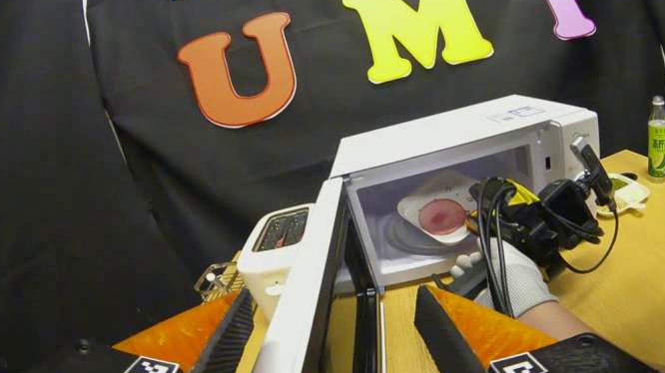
If I'm looking through this camera, how far away is the toaster near x=279, y=243? Use centimetres. A rough figure will do. Write numbers in words.
forty-five centimetres
Distance, the swung-out door near x=313, y=322 to pixel x=366, y=125? Use centimetres. A rough figure will do. Write numbers in words.
sixty-seven centimetres
Which is farther away in this picture, pixel x=86, y=125 or the swung-out door near x=313, y=322?
pixel x=86, y=125
